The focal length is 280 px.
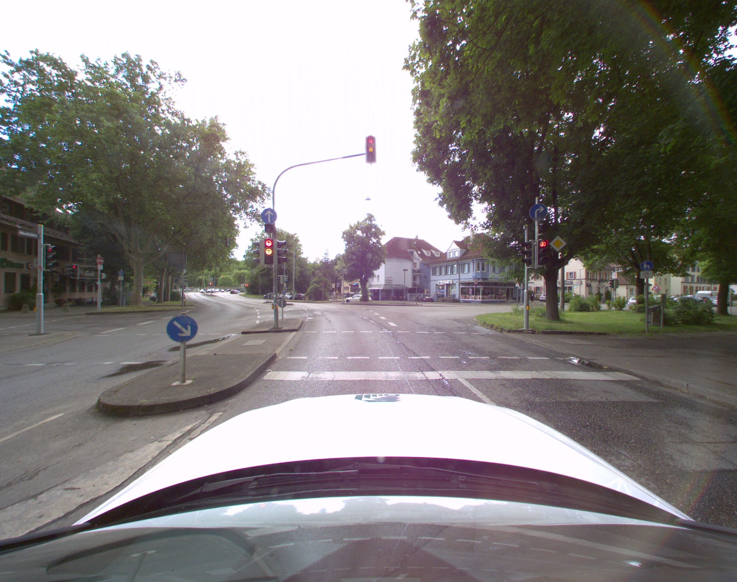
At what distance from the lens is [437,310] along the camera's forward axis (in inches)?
985

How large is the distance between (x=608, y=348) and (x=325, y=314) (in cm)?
1440

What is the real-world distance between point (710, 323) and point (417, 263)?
47417 mm

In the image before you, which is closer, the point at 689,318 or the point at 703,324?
the point at 703,324

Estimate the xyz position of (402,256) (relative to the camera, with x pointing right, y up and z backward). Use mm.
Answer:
(6022, 6903, -58403)

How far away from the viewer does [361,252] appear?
119 feet

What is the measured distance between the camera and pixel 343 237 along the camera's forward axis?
118 feet

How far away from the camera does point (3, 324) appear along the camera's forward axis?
47.5ft

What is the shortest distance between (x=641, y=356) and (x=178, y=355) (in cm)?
1129

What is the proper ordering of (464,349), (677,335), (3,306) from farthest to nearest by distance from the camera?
(3,306), (677,335), (464,349)

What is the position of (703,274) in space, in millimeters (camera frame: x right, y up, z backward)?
(21491, 958, -17987)

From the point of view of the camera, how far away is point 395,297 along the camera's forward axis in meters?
55.2

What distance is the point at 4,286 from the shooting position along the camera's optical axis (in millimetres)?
20646

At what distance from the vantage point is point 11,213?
22.5m

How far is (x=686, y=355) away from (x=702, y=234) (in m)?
13.9

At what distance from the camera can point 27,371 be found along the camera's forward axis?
560 centimetres

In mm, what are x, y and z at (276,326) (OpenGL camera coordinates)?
(-3717, -1415, -10568)

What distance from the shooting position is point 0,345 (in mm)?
8416

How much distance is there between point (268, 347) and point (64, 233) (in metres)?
37.2

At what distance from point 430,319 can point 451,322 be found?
1.45m

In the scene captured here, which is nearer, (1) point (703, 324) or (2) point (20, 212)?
(1) point (703, 324)

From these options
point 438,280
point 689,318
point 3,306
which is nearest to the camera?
point 689,318

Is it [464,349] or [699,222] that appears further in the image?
[699,222]
